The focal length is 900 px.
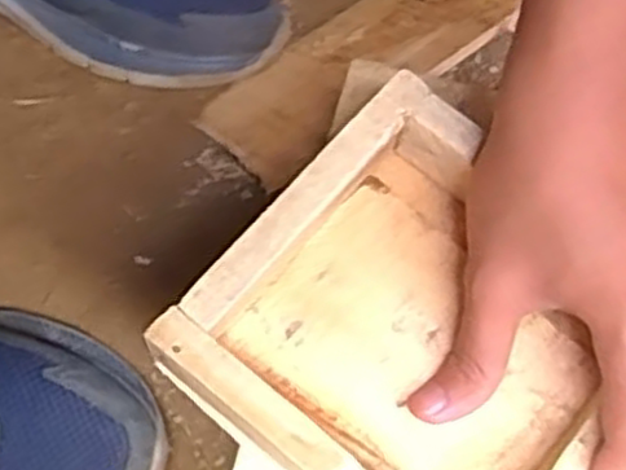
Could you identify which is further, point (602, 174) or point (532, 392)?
point (532, 392)

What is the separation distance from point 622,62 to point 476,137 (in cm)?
6.6

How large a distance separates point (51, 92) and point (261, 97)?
0.12 meters

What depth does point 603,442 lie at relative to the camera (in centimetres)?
31.3

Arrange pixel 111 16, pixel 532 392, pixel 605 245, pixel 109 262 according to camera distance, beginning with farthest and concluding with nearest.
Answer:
pixel 111 16
pixel 109 262
pixel 532 392
pixel 605 245

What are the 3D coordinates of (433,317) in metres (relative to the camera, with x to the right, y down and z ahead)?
(0.047, 0.033, 0.363)

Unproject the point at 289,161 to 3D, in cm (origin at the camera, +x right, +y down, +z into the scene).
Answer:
(-1.4, -3.9, 47.8)

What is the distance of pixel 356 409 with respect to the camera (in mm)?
350

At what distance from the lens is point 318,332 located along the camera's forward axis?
36.0cm

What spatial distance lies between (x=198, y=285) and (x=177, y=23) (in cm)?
24.7

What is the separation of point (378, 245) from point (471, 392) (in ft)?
0.24

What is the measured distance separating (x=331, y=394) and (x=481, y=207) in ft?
0.30

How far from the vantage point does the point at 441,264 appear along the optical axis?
0.37 meters

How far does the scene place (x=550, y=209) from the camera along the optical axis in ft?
1.04

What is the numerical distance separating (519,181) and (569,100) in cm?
3.3

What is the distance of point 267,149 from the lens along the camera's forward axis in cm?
48.7

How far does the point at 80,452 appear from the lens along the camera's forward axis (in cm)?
39.6

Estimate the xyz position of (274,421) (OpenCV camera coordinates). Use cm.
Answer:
(-1.4, 6.5, 31.2)

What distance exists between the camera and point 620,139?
31.9 cm

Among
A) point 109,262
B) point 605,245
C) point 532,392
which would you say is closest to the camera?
point 605,245

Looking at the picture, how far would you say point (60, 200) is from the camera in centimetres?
47.8

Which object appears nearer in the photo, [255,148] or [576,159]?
[576,159]

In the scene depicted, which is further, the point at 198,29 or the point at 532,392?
the point at 198,29
